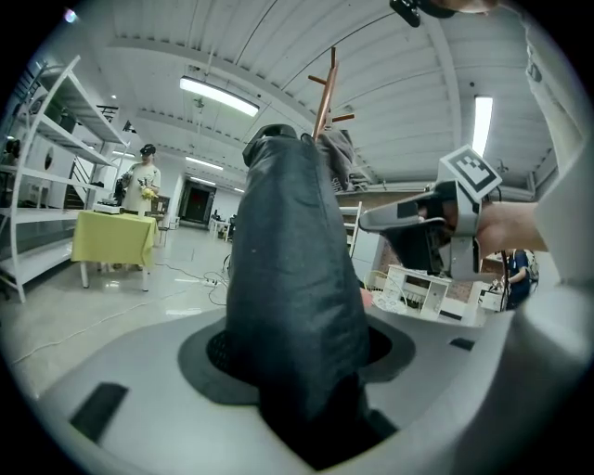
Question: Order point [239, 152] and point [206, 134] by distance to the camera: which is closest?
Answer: point [206, 134]

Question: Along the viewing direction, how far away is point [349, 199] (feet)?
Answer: 12.7 feet

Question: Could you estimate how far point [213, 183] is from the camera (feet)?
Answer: 14.1 feet

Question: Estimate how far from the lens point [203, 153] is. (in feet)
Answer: 11.3 feet

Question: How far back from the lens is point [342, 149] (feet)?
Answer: 1.0 feet

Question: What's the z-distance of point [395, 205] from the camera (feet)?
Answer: 0.5 feet

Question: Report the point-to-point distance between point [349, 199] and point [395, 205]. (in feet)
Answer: 13.5 feet

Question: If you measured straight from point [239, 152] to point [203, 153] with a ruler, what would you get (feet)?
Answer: 4.5 feet

